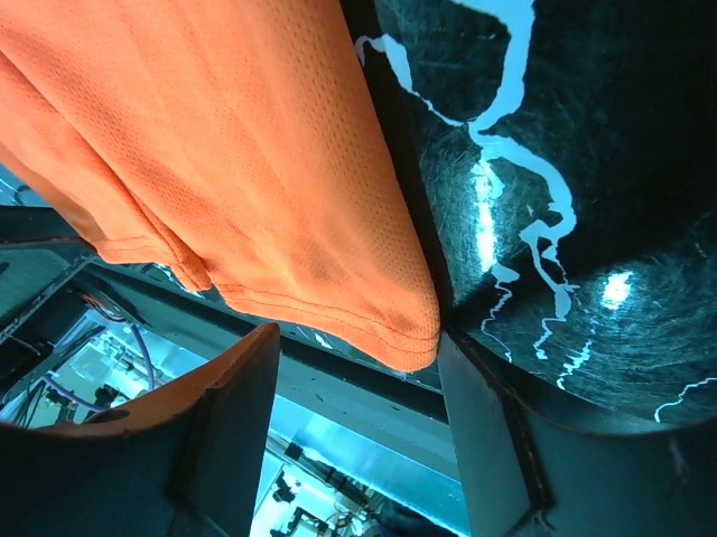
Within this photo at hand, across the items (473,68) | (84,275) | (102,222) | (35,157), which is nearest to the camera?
(473,68)

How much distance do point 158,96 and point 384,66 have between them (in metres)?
0.063

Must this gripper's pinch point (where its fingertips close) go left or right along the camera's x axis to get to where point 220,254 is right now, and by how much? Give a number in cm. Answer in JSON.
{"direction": "left", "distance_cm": 5.1}

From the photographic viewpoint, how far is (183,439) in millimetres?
70

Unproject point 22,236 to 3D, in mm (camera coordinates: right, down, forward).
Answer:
(-186, -20, 237)

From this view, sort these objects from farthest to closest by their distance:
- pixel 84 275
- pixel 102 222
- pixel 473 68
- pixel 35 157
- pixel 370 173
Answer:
1. pixel 84 275
2. pixel 102 222
3. pixel 35 157
4. pixel 370 173
5. pixel 473 68

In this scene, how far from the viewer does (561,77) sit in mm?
66

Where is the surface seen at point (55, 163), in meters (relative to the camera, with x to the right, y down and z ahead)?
(-0.113, -0.040, 0.159)

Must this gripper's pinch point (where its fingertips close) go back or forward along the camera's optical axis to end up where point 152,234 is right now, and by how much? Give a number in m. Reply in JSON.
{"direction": "forward", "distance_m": 0.025}

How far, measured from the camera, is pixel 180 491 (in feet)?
0.226

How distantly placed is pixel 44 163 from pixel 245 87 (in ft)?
0.396

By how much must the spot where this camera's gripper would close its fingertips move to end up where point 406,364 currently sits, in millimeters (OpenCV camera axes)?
(17, 12, 2)

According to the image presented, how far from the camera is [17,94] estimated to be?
13.2cm

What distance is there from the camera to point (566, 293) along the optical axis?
10.5 centimetres

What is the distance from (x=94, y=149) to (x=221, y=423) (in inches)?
4.15

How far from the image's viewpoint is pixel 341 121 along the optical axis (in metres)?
0.085

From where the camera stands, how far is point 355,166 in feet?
0.306

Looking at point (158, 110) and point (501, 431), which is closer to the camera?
point (501, 431)

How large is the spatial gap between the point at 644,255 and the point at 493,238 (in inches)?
1.20

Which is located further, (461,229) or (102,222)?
(102,222)

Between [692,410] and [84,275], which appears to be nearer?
[692,410]

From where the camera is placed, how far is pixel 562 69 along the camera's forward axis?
0.065m

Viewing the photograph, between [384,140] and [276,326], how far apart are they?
0.077 meters

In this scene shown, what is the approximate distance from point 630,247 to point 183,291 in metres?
0.274

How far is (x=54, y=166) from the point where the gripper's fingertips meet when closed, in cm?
12.8

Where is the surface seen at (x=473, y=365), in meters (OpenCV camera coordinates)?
(0.026, 0.022, 0.104)

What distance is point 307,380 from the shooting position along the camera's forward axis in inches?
12.35
